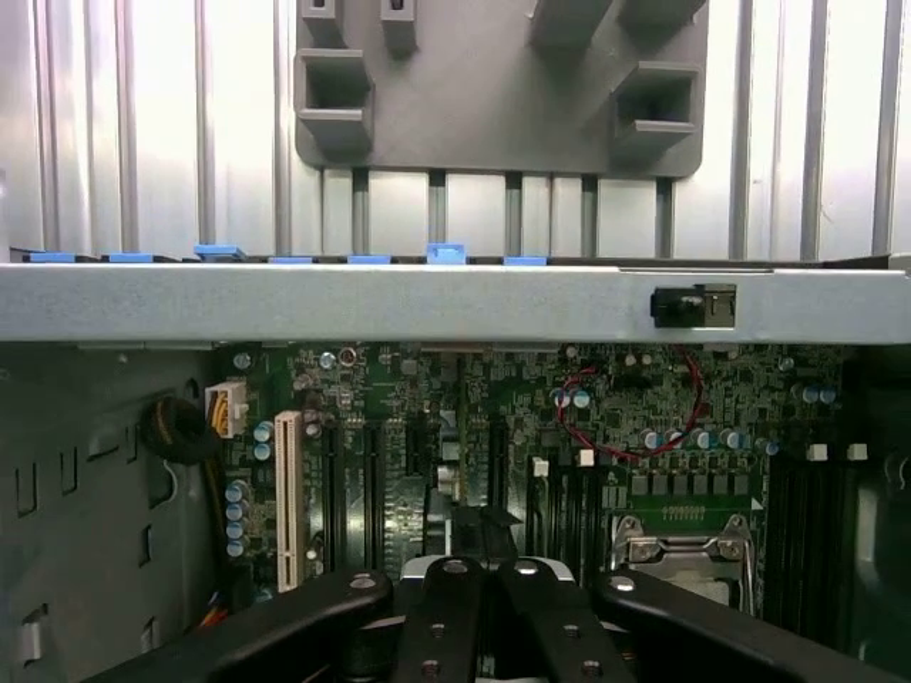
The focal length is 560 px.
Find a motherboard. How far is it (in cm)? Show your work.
Pixel: (624, 454)
Endpoints: (225, 471), (767, 479)
Apparent size = √((767 - 225)² + (479 - 471)²) = 542 px
Real size ≈ 27.3 cm
Distance = focal length × real size / apparent size = 560 × 27.3 / 542 = 28.2 cm
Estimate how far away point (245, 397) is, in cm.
27.3
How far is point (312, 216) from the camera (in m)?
0.29
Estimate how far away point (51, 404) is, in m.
0.16
